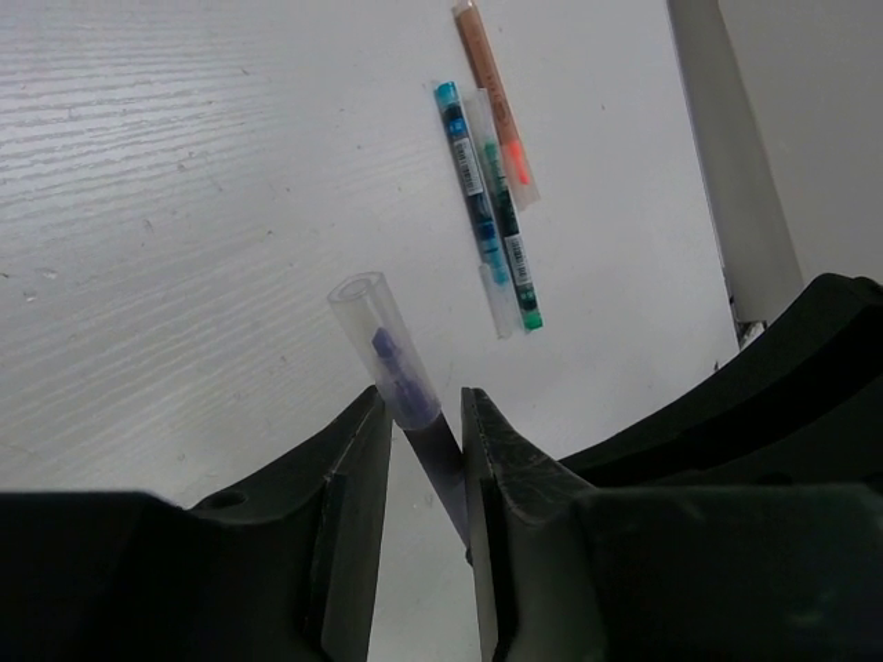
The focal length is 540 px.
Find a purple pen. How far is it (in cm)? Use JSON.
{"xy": [363, 304], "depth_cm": 11.6}
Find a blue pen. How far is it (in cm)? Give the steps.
Location: (479, 207)
Opposite edges: (445, 82), (508, 322)
Size in pixels = sqrt((508 - 445)**2 + (322 - 82)**2) = 248 px
Real size ~ 13.7 cm
Depth = focal length * real size / size in pixels = 540 * 13.7 / 248 = 29.8 cm
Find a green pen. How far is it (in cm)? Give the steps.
Location: (479, 116)
Opposite edges: (474, 93), (531, 329)
Size in pixels = sqrt((531 - 474)**2 + (329 - 93)**2) = 243 px
Real size ~ 14.0 cm
Depth = focal length * real size / size in pixels = 540 * 14.0 / 243 = 31.1 cm
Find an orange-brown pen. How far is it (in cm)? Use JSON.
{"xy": [471, 26], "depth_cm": 30.0}
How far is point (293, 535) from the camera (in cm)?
5.8
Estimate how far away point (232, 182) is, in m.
0.207
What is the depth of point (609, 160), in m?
0.418
